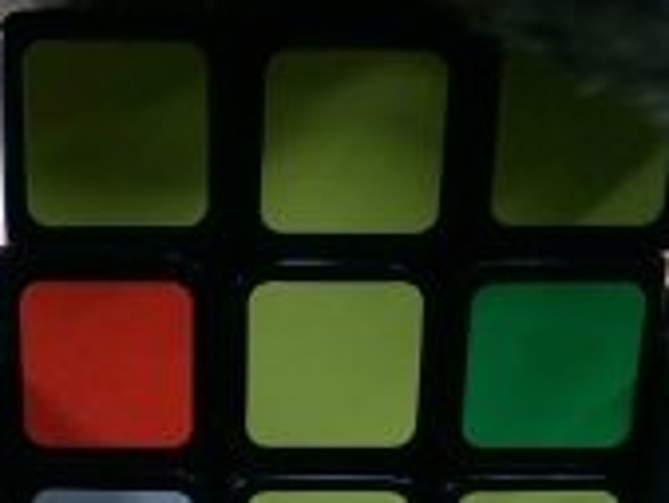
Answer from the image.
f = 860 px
Camera-to-surface at (176, 104) range?
a) 7.6cm
b) 3.5cm
c) 16.7cm
a) 7.6cm
What distance separates the surface at (477, 358) from the camera?
a) 8.2cm
b) 1.0cm
c) 4.1cm
d) 2.0cm
a) 8.2cm
Less than 14cm from the camera: is that where the surface at (536, 370) is?
a) No
b) Yes
b) Yes
Tell me how far into the scene the surface at (251, 310) sits, measured from the camera.
a) 7.9cm
b) 11.6cm
a) 7.9cm
